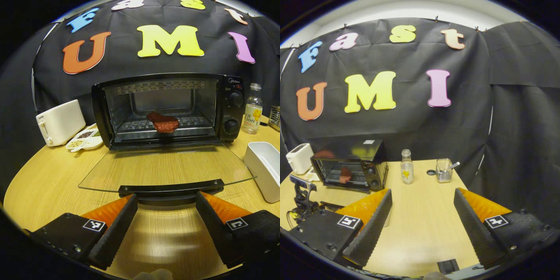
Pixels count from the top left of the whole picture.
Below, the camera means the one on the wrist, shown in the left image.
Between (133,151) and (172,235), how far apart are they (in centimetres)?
23.5

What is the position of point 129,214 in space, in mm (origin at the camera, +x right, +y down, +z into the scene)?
(-16, 86, 108)

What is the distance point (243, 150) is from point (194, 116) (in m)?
0.186

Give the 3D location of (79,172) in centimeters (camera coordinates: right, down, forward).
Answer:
(-15.3, 8.6, 27.0)

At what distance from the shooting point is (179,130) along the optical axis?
11.10 inches

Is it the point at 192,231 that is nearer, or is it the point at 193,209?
the point at 192,231

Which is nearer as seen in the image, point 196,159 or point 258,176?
point 258,176

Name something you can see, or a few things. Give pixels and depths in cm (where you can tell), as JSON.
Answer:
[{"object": "oven door", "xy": [164, 167], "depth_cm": 23.5}, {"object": "round wooden table", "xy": [48, 179]}, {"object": "wire holder", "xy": [279, 117]}, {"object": "white rectangular tub", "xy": [272, 170]}, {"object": "white toaster", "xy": [60, 122]}, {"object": "electric oven", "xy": [169, 108]}]

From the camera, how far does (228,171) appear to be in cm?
17.9

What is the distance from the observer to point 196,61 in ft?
1.470

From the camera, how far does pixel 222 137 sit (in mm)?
233

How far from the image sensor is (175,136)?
27.5 cm

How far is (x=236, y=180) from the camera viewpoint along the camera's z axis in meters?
0.154

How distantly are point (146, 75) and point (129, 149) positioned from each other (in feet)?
0.672

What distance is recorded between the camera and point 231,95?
0.181 meters

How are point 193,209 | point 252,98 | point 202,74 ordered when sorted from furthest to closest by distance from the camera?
point 252,98, point 202,74, point 193,209

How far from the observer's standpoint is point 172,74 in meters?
0.198

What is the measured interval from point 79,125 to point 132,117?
285 millimetres
